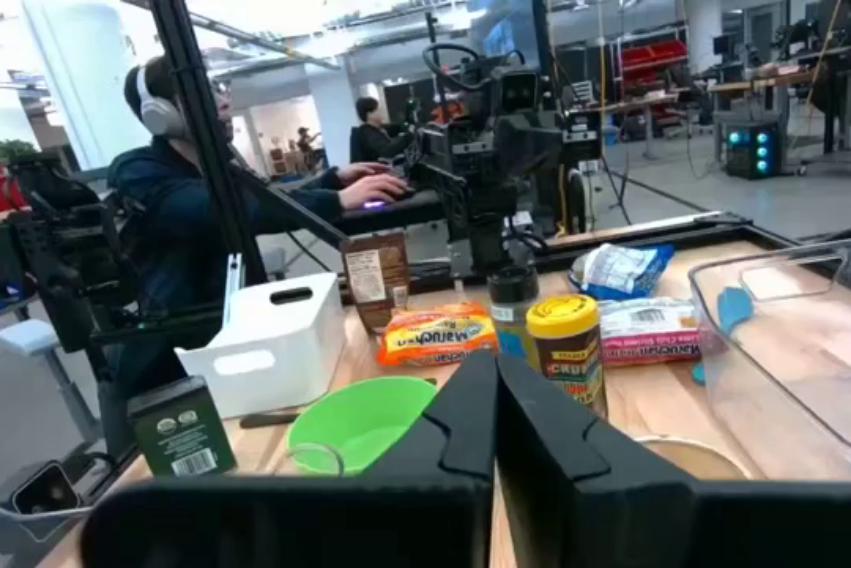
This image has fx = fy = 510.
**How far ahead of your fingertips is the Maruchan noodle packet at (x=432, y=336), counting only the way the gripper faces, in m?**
0.399 meters.

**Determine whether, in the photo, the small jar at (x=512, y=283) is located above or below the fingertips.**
Above.

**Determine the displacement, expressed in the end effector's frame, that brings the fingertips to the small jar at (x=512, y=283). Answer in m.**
0.044 meters right, 0.096 meters down, 0.317 meters forward.

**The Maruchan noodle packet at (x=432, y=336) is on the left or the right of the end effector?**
Left.

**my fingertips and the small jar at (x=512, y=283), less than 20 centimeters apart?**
No.

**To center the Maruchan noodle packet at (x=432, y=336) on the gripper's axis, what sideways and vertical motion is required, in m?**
0.029 meters left, 0.187 meters down.

